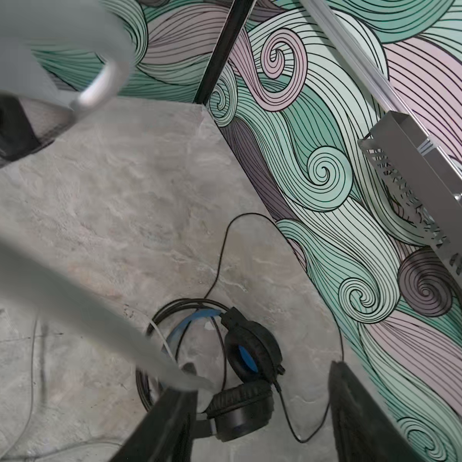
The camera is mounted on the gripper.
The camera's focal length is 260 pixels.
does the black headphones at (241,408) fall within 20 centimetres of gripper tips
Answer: no
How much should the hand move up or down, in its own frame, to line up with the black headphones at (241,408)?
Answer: down by 27.5 centimetres
